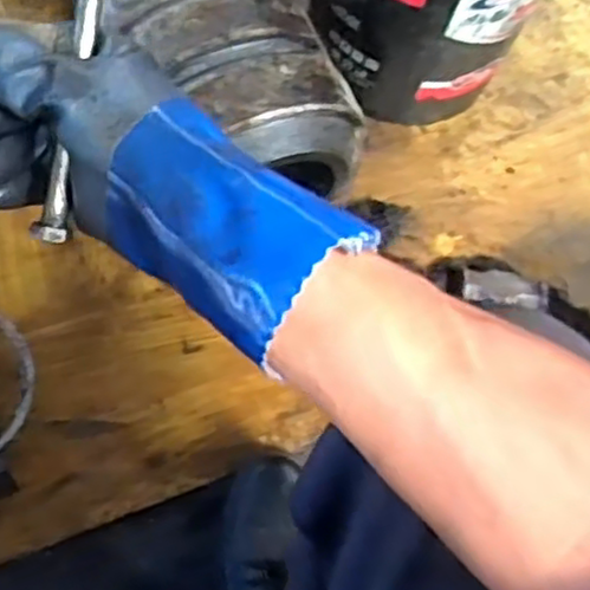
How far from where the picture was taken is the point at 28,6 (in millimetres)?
1113

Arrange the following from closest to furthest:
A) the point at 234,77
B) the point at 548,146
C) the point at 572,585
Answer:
the point at 572,585 < the point at 234,77 < the point at 548,146

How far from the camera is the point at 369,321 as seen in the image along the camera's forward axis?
328 mm

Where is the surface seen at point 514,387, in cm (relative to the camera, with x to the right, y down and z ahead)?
(8.3, 3.4, 32.3)

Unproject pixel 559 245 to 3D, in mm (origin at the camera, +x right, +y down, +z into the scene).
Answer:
(328, -64, 1047)

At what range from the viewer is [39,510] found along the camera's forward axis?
0.82 meters

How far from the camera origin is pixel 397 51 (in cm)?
95.9

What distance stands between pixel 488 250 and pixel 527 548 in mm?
744

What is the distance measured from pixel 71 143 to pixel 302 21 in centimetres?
57.1

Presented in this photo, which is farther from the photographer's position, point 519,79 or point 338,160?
point 519,79

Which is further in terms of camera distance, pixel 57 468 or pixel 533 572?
pixel 57 468

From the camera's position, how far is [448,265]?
1.00 meters

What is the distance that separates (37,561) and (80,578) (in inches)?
1.80

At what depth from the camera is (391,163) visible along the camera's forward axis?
42.79 inches

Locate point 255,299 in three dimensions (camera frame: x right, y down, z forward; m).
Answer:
(-0.015, 0.002, 0.317)

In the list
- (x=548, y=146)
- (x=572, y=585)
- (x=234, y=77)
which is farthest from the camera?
(x=548, y=146)

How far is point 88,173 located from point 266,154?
0.43 metres

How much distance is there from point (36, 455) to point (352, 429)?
57.0cm

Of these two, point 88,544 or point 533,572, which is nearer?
point 533,572

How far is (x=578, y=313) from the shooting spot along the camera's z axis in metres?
1.03

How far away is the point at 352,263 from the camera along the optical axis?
0.34 meters

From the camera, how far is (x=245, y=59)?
31.00 inches
